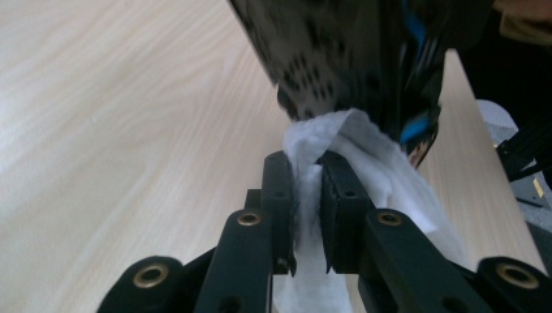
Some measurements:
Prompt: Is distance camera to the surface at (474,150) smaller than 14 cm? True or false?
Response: False

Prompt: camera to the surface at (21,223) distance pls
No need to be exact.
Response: 13 cm

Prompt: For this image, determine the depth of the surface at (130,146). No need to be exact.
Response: 17 cm

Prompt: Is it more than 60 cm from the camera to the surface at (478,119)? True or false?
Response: False

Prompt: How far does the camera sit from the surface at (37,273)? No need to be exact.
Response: 11 cm

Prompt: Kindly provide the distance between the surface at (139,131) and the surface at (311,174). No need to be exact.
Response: 13 cm

